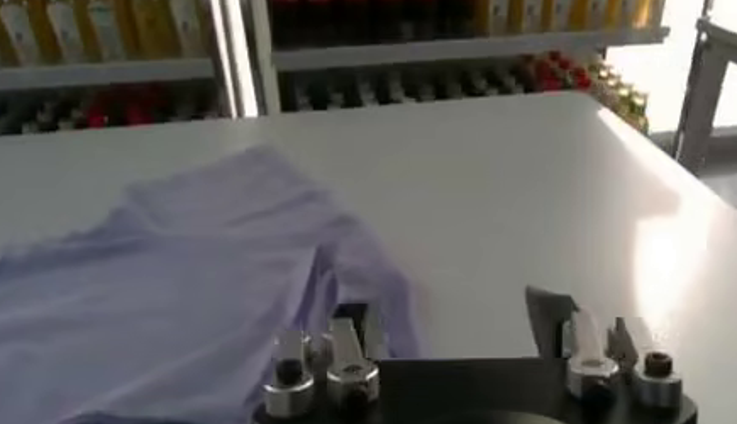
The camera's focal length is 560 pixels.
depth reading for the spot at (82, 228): 50 cm
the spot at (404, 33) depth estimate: 116 cm
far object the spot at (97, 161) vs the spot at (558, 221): The spot at (97, 161)
